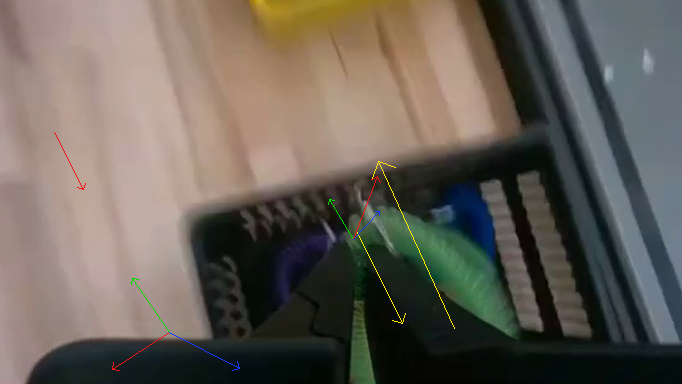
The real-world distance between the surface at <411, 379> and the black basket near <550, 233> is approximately 13.8cm.
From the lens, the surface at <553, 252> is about 17.8cm away.
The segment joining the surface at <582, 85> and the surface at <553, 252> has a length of 12.1cm.
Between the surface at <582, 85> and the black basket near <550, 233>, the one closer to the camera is the black basket near <550, 233>.
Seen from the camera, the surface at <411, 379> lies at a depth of 6.5cm.
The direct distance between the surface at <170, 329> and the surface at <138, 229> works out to 4.7cm.
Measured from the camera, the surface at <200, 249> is 15.3cm away.
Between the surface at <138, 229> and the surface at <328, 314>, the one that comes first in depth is the surface at <328, 314>.
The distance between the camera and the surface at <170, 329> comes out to 17.5cm.
